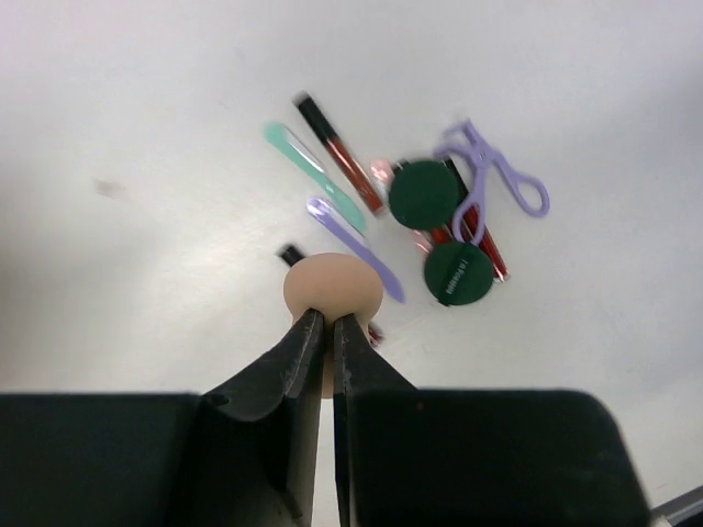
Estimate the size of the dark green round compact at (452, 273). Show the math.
Physical span ≈ 4.9 cm
Endpoints: (424, 273), (492, 273)
Span in the image = 492 - 424 = 68 px
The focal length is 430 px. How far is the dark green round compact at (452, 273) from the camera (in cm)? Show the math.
Depth = focal length * physical span / span in the image = 430 * 4.9 / 68 = 31.0 cm
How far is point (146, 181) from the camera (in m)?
0.32
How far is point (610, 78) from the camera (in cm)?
32.1
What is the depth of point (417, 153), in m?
0.32
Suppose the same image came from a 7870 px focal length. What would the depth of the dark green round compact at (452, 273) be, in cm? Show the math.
Depth = focal length * physical span / span in the image = 7870 * 4.9 / 68 = 567.1 cm
